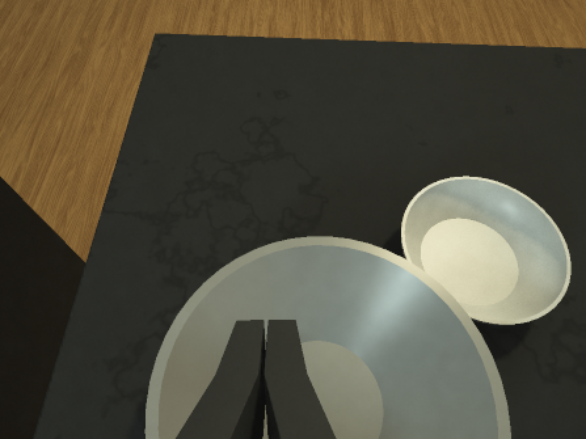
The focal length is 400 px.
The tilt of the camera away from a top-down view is 31°.
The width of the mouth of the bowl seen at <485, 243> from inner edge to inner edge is 9cm.
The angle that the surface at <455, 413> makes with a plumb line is 42°.
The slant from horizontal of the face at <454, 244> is 0°.
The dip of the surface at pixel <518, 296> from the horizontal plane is 42°.
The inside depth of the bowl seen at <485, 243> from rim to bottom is 2cm.
